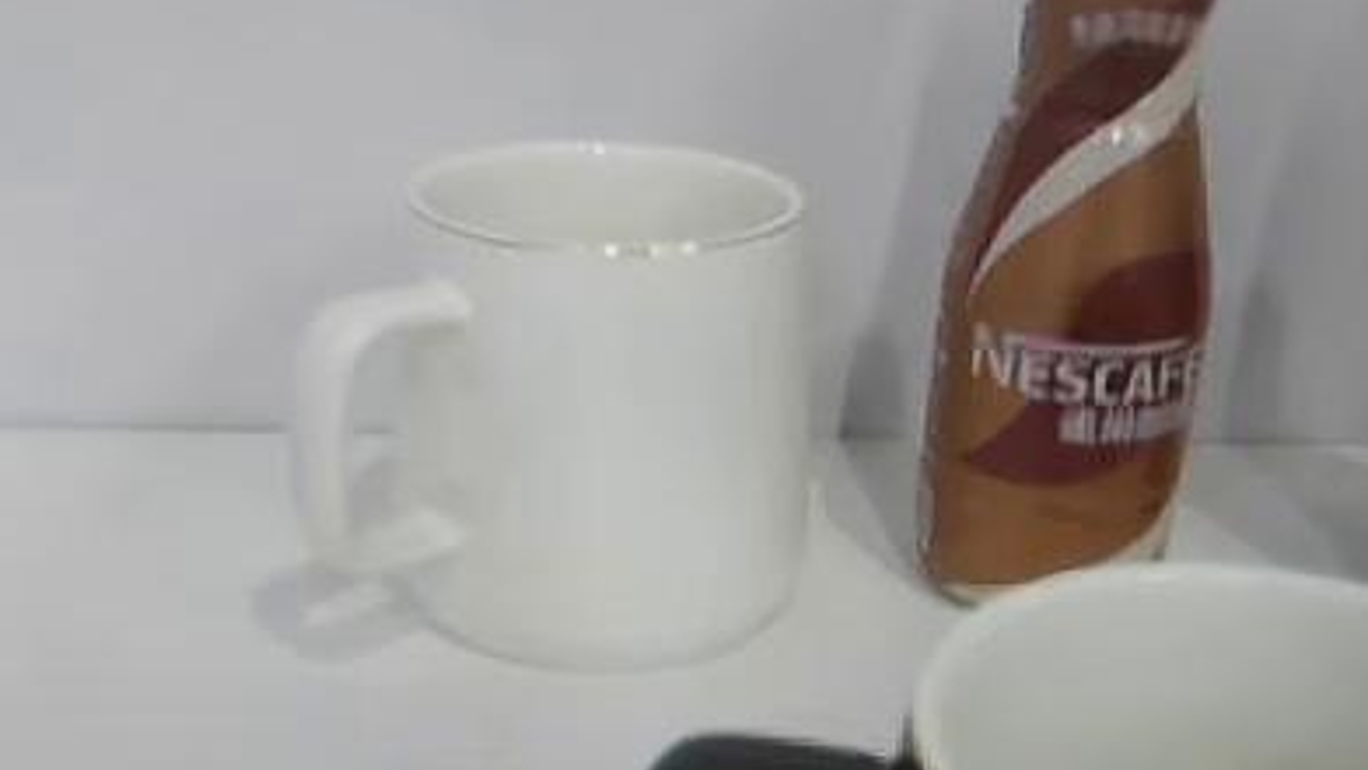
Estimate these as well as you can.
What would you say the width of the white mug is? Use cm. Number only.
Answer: 10.6
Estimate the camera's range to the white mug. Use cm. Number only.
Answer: 32.7
